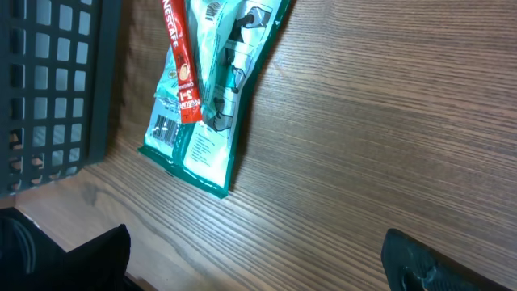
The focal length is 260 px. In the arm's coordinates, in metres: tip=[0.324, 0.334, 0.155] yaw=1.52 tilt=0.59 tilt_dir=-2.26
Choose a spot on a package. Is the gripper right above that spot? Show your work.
Package: at (234, 25)
Going straight down, the gripper lands at: (341, 168)
Gap right in the picture ≈ -0.102 m
Gap up in the picture ≈ 0.136 m
Picture right, in the arm's axes = (cos(yaw), sin(yaw)) = (cos(1.52), sin(1.52)) = (0.051, 0.999)
Picture up, in the arm's axes = (-sin(yaw), cos(yaw)) = (-0.999, 0.051)
Move = gap right × picture right + gap up × picture up = -0.102 × (0.051, 0.999) + 0.136 × (-0.999, 0.051) = (-0.141, -0.095) m
New position = tip + move = (0.324, 0.334) + (-0.141, -0.095) = (0.183, 0.239) m
Distance to move = √((-0.141)² + (-0.095)²) = 0.170 m
Lined up (within 0.02 m)? 0.170 ≥ 0.02, so no
